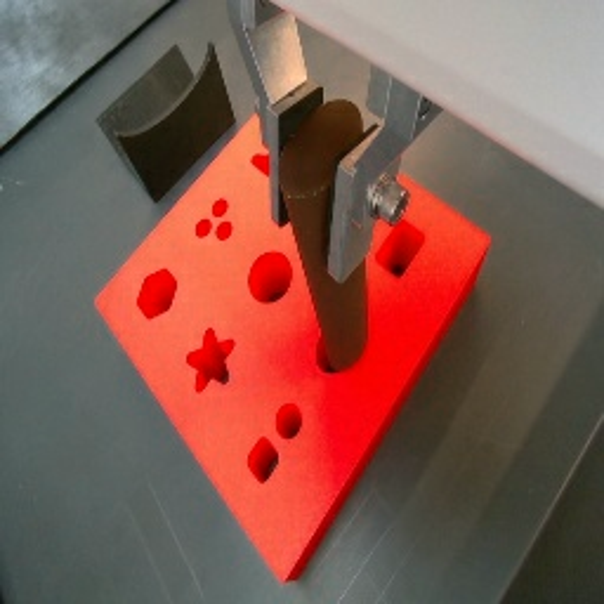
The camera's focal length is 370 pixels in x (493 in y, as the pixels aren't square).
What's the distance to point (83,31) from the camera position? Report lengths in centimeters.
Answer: around 50.3 cm
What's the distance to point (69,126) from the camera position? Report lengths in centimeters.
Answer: around 48.4 cm
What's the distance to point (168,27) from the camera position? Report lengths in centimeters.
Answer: around 52.6 cm
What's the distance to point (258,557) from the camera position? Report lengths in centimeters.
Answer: around 26.7 cm
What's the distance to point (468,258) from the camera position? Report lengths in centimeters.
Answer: around 26.8 cm
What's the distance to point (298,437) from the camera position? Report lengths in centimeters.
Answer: around 24.3 cm
